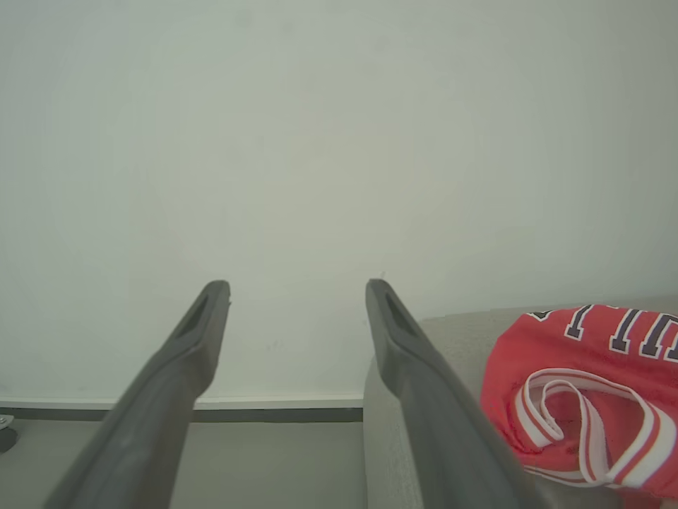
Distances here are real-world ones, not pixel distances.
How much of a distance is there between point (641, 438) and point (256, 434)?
0.68 metres

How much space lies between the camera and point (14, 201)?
58.2 centimetres

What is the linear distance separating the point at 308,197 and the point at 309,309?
210 millimetres

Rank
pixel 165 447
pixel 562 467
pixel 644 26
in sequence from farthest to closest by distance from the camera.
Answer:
pixel 644 26
pixel 562 467
pixel 165 447

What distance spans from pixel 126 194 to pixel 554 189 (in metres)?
0.70

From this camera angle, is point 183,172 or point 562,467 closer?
point 562,467

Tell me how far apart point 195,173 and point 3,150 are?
1.201 feet

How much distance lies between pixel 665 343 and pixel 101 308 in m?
0.82

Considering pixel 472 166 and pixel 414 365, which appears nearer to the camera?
pixel 414 365

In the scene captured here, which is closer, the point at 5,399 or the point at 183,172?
the point at 183,172

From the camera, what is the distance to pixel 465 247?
585 millimetres

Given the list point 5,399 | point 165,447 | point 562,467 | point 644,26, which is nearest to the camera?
point 165,447

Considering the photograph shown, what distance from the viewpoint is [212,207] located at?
0.57 m

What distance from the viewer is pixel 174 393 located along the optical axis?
0.222 ft

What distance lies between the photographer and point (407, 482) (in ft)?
0.97

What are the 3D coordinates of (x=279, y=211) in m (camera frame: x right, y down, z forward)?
(-0.102, -0.071, 0.574)

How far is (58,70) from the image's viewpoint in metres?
0.50

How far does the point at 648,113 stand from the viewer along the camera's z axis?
50.6 centimetres

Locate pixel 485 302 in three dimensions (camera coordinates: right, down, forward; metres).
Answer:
(0.251, 0.083, 0.617)

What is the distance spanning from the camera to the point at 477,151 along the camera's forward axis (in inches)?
20.95

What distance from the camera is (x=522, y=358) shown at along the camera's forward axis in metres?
0.30

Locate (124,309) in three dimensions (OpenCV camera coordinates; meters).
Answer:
(-0.434, 0.113, 0.655)

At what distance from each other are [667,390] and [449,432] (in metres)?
0.26
